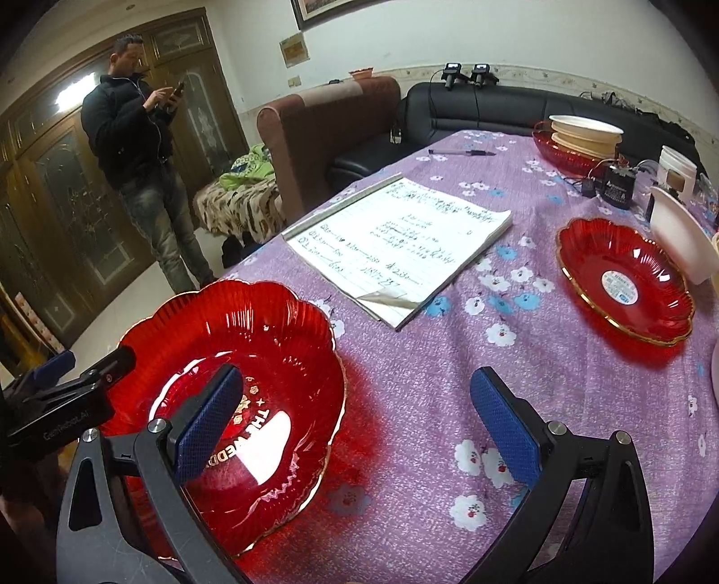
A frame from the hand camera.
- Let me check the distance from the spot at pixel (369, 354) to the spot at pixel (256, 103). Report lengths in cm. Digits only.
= 315.3
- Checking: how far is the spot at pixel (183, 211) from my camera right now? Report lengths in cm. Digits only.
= 121.7
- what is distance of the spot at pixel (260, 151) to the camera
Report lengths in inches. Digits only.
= 75.6
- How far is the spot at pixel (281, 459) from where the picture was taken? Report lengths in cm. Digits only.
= 13.5
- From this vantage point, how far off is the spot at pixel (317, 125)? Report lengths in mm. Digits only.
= 1147
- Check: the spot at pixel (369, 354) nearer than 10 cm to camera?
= no
